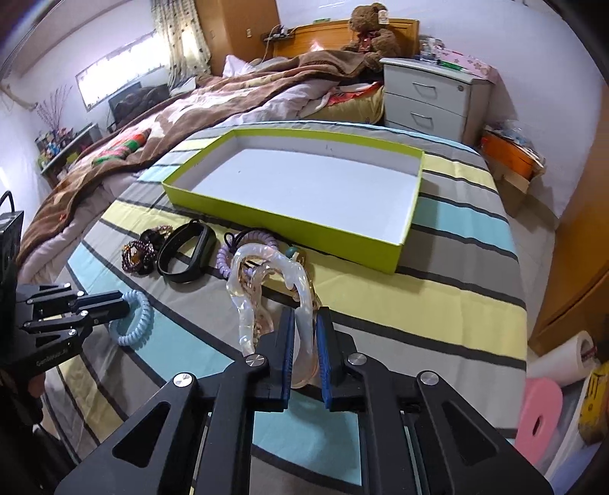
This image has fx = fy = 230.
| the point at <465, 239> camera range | 0.173m |
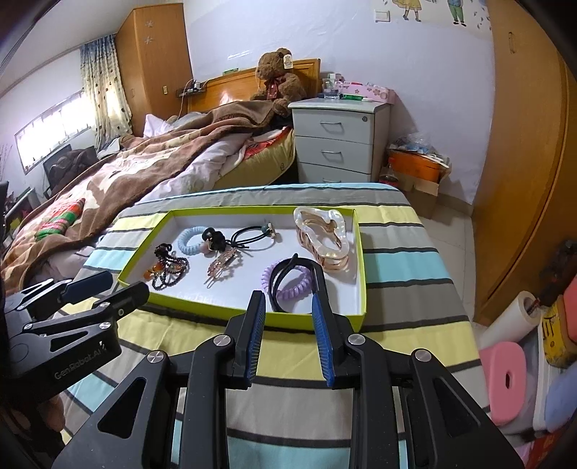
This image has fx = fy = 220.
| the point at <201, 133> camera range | 0.983m |
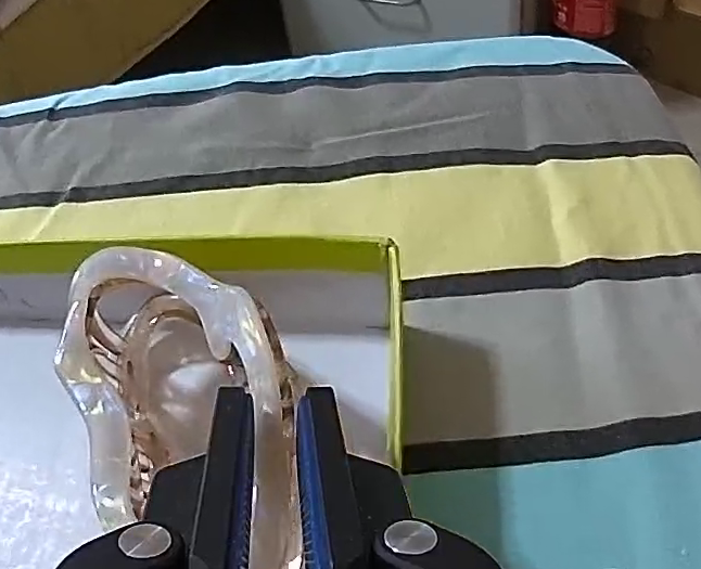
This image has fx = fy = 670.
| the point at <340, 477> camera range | 0.092m |
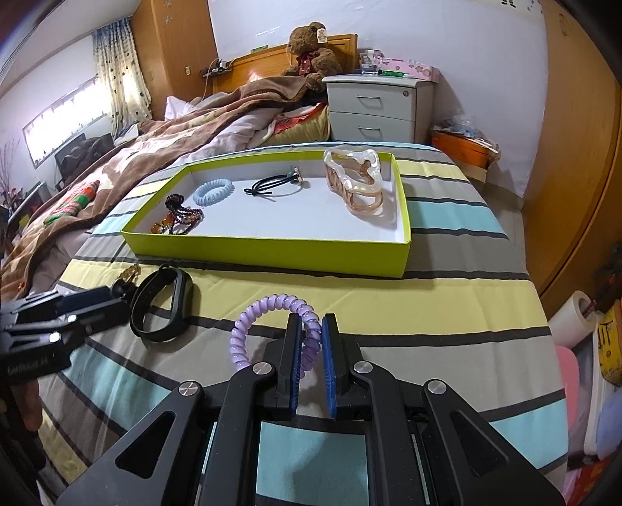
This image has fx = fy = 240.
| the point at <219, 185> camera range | 0.289m |
